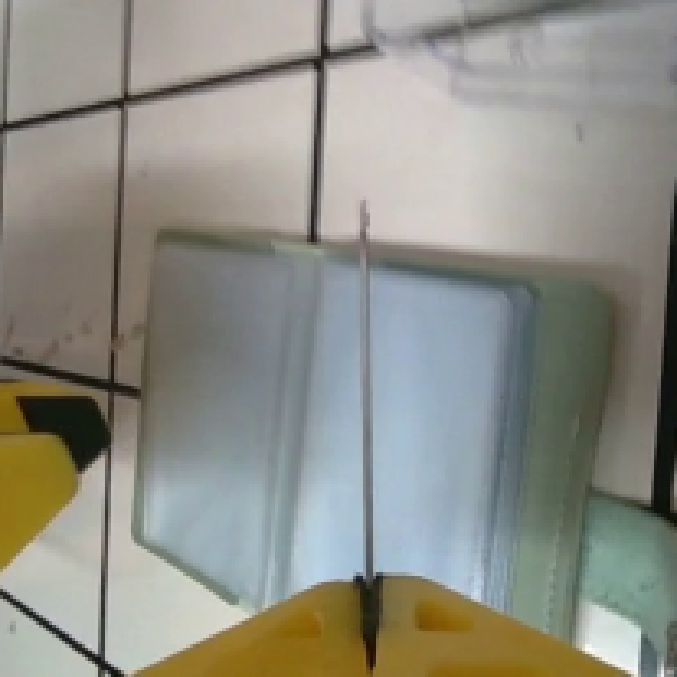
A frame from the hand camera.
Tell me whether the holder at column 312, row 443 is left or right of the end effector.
I'm going with left.

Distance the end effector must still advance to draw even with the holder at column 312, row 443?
10.7cm ahead.

